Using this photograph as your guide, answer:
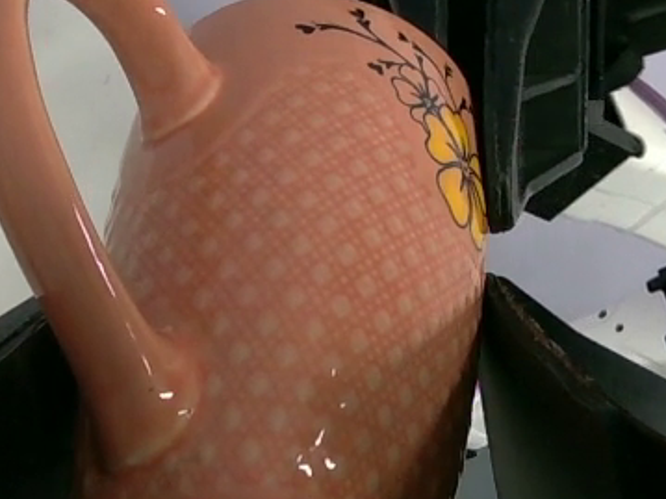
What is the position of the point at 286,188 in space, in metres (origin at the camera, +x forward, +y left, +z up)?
(0.111, 0.007, 0.009)

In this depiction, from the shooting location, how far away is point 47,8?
2.022 feet

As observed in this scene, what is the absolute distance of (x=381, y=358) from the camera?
0.10 metres

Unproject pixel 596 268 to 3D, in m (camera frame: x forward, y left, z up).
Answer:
(0.853, -0.307, -0.021)

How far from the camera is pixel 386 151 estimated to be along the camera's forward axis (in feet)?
0.40

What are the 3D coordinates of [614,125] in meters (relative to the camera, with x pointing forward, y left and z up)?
(0.339, -0.133, 0.059)

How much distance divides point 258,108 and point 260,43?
0.02m

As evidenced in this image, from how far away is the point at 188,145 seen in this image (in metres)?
0.12

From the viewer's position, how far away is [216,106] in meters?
0.12

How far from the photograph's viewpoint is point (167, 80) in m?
0.12

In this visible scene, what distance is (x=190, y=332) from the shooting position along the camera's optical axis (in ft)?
0.33

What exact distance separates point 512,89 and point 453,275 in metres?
0.06

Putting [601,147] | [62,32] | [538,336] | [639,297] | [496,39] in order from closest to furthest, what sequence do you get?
[538,336] < [496,39] < [601,147] < [639,297] < [62,32]

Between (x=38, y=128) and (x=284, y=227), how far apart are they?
0.04 metres

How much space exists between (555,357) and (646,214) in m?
0.31

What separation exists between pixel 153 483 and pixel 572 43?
0.467ft

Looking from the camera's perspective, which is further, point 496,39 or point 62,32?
point 62,32

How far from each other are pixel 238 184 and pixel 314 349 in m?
0.03

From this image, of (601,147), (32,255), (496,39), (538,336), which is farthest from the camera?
(601,147)

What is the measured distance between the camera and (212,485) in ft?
0.30

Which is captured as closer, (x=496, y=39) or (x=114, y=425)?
(x=114, y=425)

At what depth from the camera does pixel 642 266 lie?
33.10 inches
